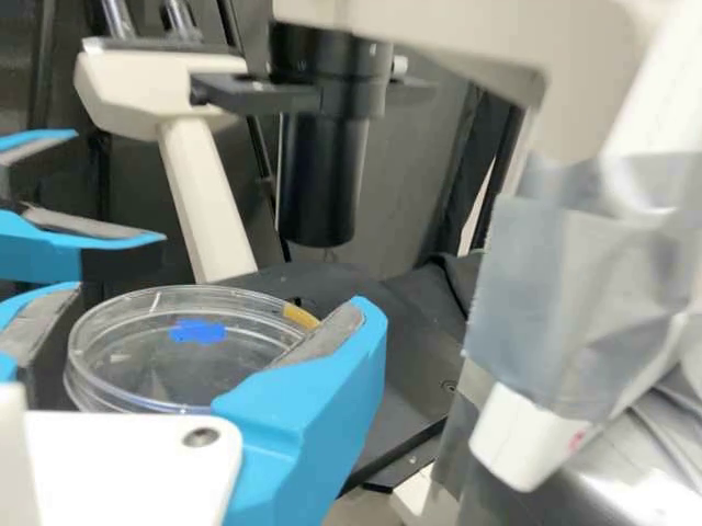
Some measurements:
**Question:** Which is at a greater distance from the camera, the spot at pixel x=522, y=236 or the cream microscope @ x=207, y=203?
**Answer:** The cream microscope @ x=207, y=203.

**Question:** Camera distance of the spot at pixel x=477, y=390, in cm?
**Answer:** ~17.5 cm.

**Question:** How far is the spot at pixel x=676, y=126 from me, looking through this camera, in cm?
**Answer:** ~10.8 cm.

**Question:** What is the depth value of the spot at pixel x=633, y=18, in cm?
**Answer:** ~11.5 cm.

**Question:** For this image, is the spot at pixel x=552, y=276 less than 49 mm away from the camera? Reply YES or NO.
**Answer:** NO.

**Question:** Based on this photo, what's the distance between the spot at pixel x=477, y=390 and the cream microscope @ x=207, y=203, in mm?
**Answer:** ~285 mm.

